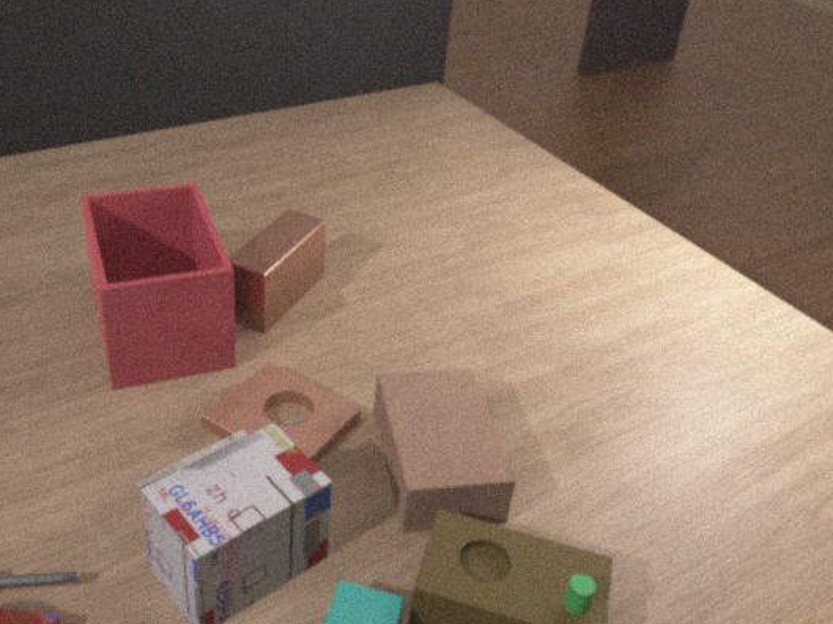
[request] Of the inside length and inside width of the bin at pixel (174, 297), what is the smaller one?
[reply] 93 mm
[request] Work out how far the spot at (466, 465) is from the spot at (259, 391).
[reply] 194 mm
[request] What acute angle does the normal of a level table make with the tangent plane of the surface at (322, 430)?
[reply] 89°
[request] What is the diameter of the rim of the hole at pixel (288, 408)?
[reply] 42 mm
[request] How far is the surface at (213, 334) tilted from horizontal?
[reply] 90°
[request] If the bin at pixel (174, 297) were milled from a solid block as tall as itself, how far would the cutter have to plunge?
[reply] 98 mm
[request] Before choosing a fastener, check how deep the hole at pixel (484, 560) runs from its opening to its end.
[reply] 7 mm
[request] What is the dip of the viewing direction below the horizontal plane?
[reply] 36°
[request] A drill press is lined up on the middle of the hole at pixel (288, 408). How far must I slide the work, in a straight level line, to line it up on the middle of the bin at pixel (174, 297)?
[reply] 172 mm
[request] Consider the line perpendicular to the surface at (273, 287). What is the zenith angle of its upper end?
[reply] 90°
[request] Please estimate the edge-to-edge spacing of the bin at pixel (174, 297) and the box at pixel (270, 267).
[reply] 7 mm
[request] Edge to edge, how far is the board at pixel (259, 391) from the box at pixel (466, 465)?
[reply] 12 mm
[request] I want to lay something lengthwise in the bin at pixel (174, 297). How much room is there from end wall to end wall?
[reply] 141 mm
